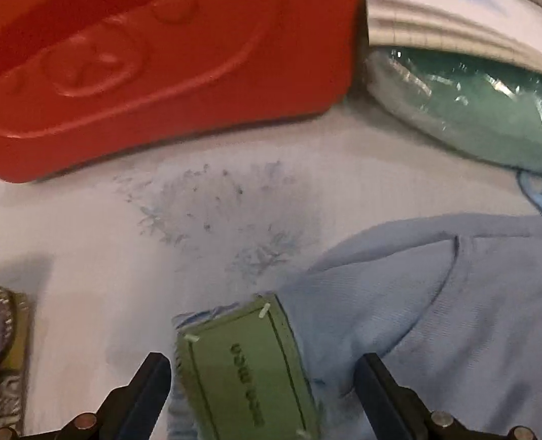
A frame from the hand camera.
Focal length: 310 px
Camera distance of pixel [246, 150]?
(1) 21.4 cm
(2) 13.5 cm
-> 1
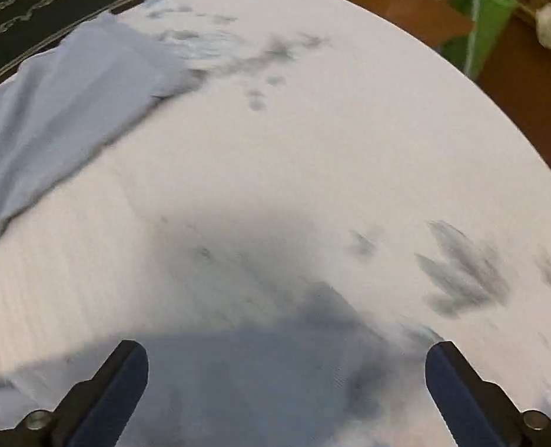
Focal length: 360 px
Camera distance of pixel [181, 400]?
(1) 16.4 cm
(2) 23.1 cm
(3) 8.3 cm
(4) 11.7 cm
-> 1
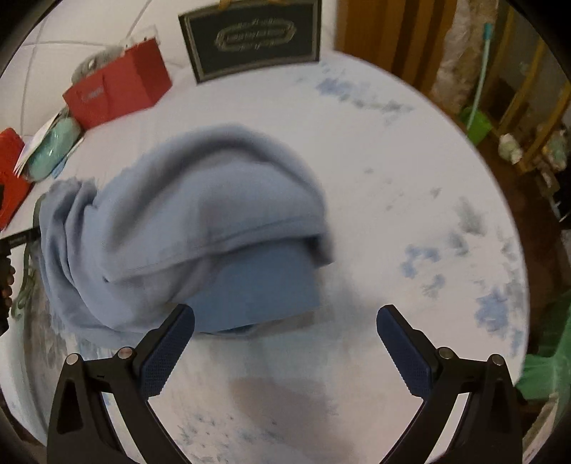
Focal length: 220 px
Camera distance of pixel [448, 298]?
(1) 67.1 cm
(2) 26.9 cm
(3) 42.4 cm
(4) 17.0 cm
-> 4
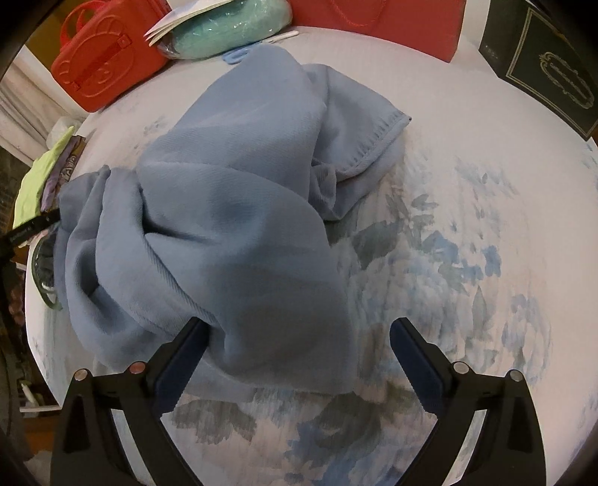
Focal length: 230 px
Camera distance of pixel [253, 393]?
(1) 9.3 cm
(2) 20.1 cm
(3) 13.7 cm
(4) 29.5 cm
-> 3
